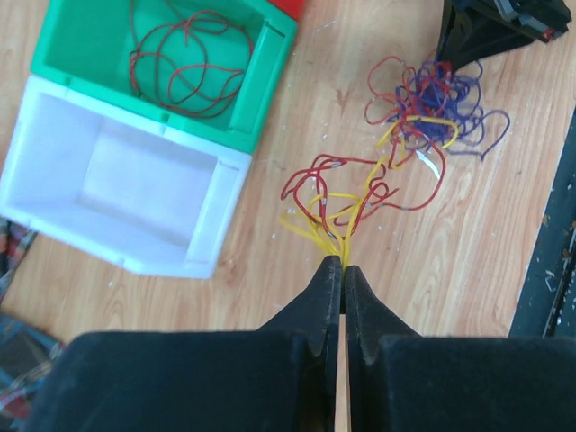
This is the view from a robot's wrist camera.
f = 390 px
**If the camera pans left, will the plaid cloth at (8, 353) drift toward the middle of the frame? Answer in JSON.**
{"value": "yes"}

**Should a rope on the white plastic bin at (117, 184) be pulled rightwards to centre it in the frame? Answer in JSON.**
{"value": "yes"}

